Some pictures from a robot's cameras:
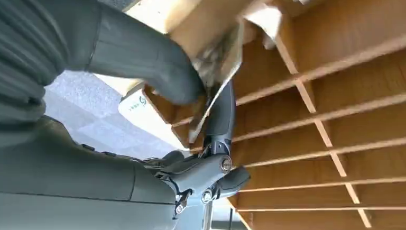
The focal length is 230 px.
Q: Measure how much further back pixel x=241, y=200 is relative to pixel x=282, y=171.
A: 3.8 cm.
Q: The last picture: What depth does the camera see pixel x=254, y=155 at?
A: 17.1 cm.
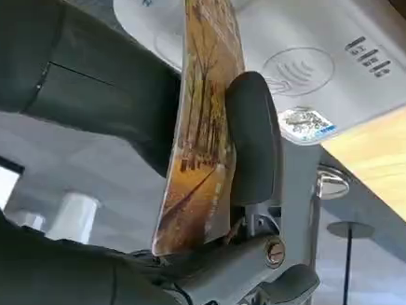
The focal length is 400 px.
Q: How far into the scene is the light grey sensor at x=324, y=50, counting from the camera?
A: 14.7 cm.
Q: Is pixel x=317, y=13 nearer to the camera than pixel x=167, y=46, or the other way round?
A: Pixel x=317, y=13.
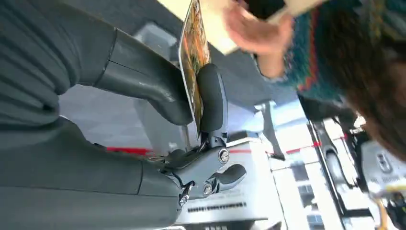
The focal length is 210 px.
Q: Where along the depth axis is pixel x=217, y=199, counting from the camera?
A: 533.8 cm.
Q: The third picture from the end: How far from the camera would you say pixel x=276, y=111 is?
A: 15.1 cm.
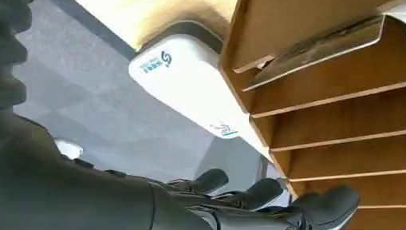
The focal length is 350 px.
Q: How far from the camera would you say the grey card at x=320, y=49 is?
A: 13.3 cm.
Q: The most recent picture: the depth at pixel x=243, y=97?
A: 18.9 cm.
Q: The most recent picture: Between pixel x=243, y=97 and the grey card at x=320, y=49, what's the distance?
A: 6.3 cm.
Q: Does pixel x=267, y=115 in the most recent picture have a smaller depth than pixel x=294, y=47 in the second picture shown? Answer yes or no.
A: No.
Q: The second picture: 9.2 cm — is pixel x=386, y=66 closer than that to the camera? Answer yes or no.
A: No.
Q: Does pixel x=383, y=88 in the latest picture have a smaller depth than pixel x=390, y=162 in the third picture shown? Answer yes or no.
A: Yes.
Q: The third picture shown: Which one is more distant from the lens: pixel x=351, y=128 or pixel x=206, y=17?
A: Pixel x=351, y=128.
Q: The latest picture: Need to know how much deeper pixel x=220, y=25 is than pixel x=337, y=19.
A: 11.8 cm.
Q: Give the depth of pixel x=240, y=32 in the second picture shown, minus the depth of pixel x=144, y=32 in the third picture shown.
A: -133.4 cm.
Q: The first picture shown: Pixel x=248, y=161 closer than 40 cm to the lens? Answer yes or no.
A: Yes.
